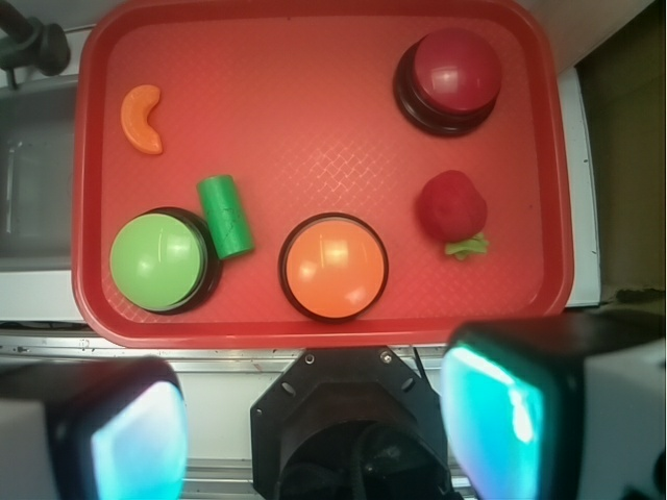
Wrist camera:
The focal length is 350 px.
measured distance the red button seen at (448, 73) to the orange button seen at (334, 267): 17.9 centimetres.
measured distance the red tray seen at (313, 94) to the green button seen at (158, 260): 19.2 centimetres.
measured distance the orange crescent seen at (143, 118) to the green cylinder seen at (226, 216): 11.8 centimetres.
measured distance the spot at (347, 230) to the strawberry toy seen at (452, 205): 8.5 centimetres.
